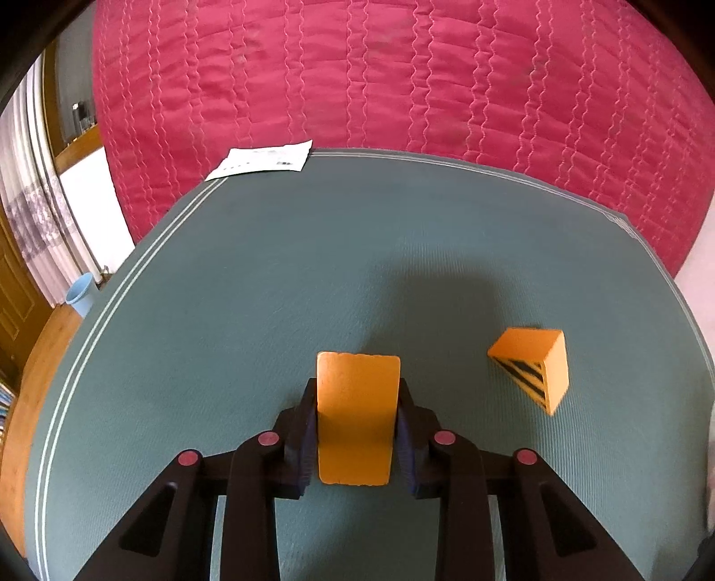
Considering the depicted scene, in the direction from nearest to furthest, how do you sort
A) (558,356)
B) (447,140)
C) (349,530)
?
(349,530), (558,356), (447,140)

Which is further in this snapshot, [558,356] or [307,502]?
[558,356]

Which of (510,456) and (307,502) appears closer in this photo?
(510,456)

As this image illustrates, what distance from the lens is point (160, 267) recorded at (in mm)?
203

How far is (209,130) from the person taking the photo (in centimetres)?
37.2

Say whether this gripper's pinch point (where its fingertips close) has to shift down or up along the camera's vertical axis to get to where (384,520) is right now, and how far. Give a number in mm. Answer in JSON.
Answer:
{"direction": "down", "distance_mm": 56}

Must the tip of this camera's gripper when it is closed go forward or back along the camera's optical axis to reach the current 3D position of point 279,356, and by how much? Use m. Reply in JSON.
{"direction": "forward", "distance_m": 0.021}

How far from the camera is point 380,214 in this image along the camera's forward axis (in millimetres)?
248

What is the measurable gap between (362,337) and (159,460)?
14.0cm

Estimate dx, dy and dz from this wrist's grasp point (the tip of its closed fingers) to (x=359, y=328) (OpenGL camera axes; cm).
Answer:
(0.0, 2.6, -3.5)

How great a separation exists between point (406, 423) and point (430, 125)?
0.451 metres

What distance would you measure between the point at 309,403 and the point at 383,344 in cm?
7.1

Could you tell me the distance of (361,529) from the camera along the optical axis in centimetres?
9.4

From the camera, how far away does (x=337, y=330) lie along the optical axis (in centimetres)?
16.4

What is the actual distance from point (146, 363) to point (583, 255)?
416 millimetres

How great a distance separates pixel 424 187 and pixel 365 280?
0.574ft

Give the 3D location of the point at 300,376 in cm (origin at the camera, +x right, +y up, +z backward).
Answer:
(-3.1, -3.3, -14.4)

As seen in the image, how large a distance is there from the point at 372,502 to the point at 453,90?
1.662 ft

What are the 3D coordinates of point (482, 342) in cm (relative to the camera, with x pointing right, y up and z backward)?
(7.7, -1.7, -15.9)

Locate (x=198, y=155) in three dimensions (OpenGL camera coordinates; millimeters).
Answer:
(-315, 312, -407)

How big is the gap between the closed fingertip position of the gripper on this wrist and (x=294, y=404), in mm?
35

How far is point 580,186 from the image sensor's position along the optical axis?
0.375m

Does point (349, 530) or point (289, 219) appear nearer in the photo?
point (349, 530)

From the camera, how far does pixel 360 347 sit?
0.157 m

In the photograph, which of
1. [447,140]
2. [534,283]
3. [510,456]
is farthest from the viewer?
[447,140]

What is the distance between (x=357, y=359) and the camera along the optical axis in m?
0.096

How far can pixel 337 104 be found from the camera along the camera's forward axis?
1.139ft
